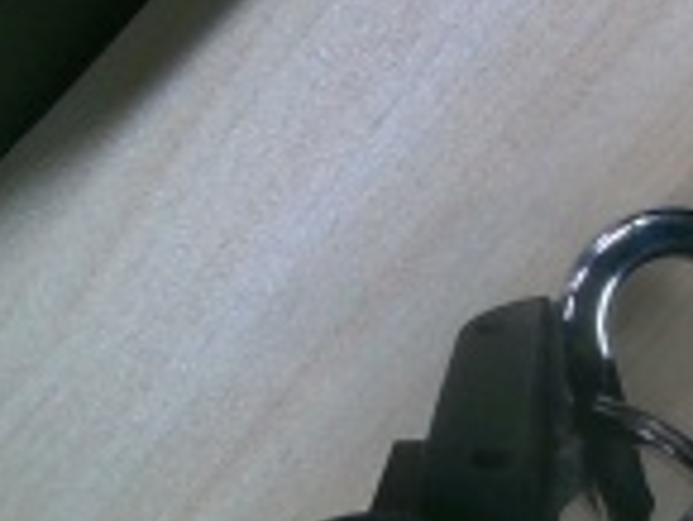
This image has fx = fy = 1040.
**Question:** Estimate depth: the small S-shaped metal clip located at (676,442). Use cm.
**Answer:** 9.2 centimetres.

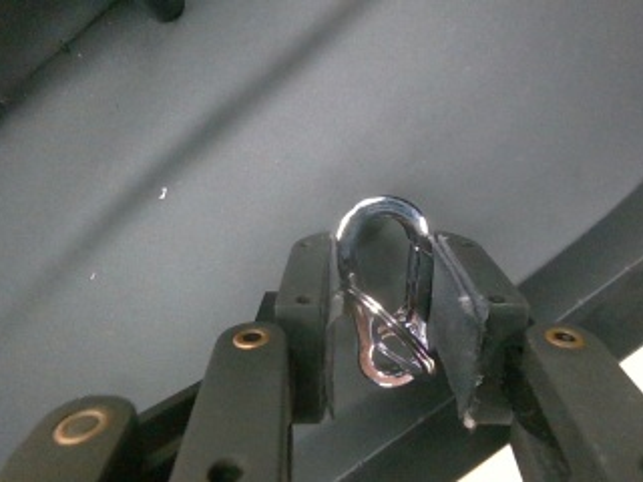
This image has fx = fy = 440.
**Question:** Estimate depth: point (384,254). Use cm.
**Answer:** 11.0 centimetres.

